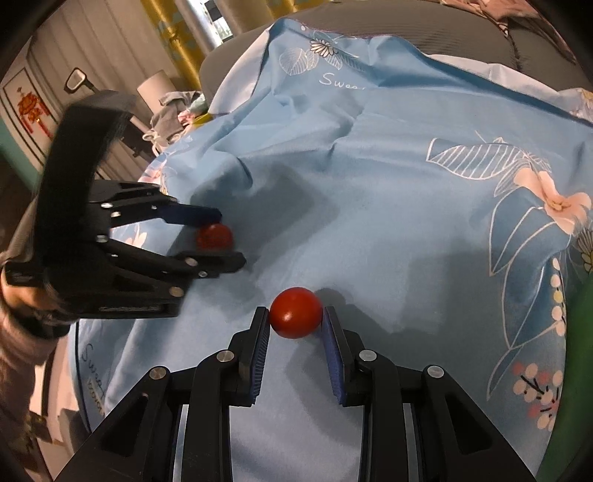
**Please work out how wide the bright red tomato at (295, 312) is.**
~1.1 in

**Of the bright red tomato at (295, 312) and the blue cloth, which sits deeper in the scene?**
The blue cloth

